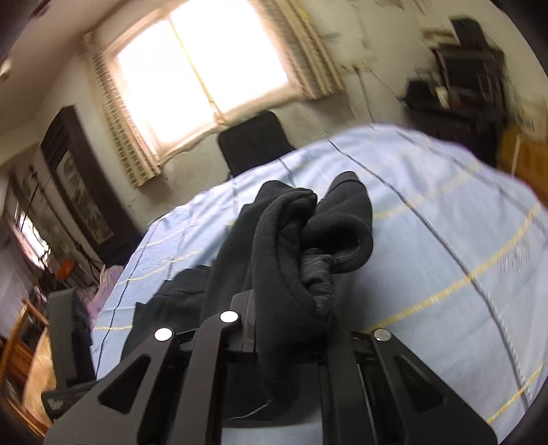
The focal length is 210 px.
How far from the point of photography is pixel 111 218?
4.676 feet

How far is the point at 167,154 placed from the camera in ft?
4.532

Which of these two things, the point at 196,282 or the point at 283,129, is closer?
the point at 196,282

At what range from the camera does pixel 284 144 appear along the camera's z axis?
1314 mm

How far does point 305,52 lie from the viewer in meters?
0.895

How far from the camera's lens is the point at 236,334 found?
7.5 cm

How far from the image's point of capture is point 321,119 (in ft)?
4.162

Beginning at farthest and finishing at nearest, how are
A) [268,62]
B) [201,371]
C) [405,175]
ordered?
[268,62]
[405,175]
[201,371]

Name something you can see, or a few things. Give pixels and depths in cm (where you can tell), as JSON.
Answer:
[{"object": "sheet", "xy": [445, 239], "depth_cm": 20.0}, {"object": "bright window", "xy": [205, 61]}]

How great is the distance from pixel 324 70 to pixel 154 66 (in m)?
1.170

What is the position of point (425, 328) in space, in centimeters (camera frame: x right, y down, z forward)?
(14.6, 9.8, 14.3)

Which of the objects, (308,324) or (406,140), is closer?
(308,324)

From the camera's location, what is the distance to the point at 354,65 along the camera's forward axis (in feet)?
3.422

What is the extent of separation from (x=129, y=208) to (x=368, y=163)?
6.155 ft

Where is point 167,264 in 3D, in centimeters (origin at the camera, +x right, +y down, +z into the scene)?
(-24.5, 9.3, 45.1)

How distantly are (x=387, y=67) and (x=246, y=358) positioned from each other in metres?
1.708

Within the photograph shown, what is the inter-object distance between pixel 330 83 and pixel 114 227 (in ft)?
6.436

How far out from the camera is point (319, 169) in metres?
0.502
